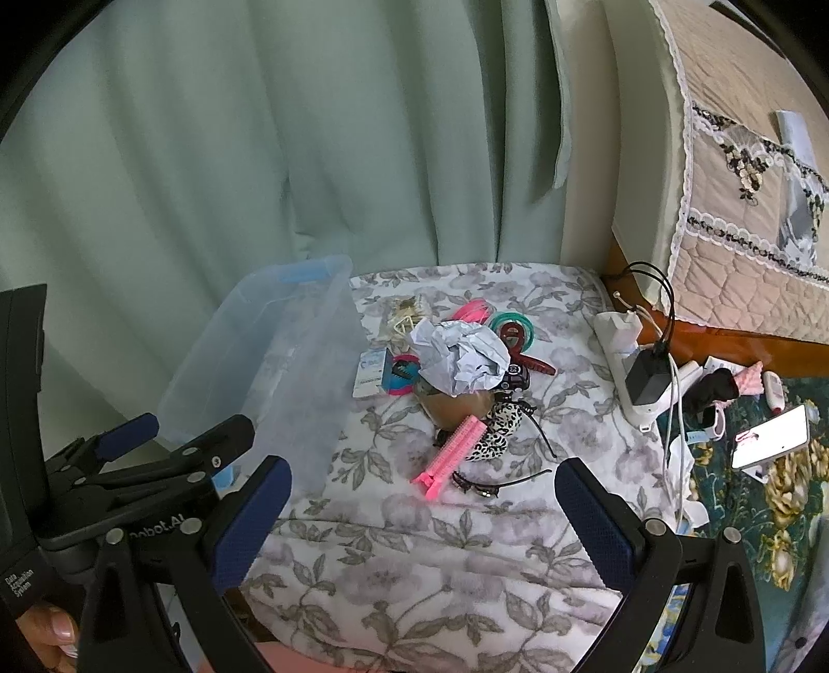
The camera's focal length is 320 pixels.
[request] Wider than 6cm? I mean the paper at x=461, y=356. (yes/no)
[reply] yes
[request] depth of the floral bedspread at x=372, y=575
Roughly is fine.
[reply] around 25cm
